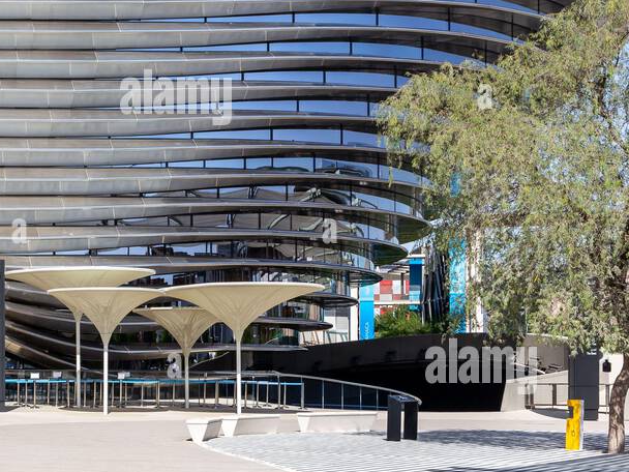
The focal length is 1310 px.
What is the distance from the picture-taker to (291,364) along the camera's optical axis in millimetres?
57251

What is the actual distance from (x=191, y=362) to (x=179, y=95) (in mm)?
12281

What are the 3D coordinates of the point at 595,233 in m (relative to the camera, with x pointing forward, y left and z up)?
(26.06, -5.38, 0.07)

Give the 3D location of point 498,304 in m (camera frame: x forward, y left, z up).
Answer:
(27.11, -3.67, -1.37)

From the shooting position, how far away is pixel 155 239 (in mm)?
52693

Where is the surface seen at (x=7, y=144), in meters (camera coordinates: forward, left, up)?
(51.22, 12.17, 3.61)

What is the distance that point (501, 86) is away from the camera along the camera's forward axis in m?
29.3

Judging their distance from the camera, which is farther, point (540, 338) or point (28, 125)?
point (28, 125)

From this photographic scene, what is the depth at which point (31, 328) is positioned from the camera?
2077 inches

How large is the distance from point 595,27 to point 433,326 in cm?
3509

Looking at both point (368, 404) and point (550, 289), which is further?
point (368, 404)

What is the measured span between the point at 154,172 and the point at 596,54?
90.1 ft

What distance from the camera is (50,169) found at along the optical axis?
51560 mm

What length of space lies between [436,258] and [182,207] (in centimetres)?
2288

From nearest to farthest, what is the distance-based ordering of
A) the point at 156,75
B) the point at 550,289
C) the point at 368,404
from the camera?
the point at 550,289 → the point at 368,404 → the point at 156,75

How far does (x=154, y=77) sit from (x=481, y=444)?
26789 millimetres

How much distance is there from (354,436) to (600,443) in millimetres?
5679

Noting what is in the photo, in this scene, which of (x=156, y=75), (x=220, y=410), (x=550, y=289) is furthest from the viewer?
(x=156, y=75)

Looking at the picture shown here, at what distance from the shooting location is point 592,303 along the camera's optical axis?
1026 inches

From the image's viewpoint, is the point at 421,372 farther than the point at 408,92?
Yes

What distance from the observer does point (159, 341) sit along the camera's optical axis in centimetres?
5455

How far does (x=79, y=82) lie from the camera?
170 feet

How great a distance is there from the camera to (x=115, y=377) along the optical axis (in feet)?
158
